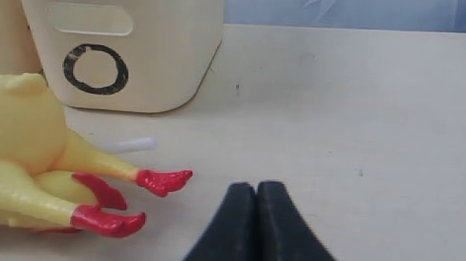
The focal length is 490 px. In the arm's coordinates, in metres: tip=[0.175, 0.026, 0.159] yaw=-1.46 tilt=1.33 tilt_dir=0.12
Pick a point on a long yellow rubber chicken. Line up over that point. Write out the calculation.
Long yellow rubber chicken: pixel (17, 169)
Where the gripper would land: below the image
Offset right in the image ≈ -0.150 m
Offset up in the image ≈ 0.149 m
Image right, in the arm's axes = (cos(yaw), sin(yaw)) = (cos(-1.46), sin(-1.46)) = (0.111, -0.994)
Image up, in the arm's axes = (-sin(yaw), cos(yaw)) = (0.994, 0.111)
Move = offset right × image right + offset up × image up = -0.150 × (0.111, -0.994) + 0.149 × (0.994, 0.111) = (0.131, 0.166) m
New position = tip + move = (0.175, 0.026) + (0.131, 0.166) = (0.306, 0.192) m
Distance to move = √(0.131² + 0.166²) = 0.211 m
Lined up already (within 0.02 m)? 0.211 ≥ 0.02, so no
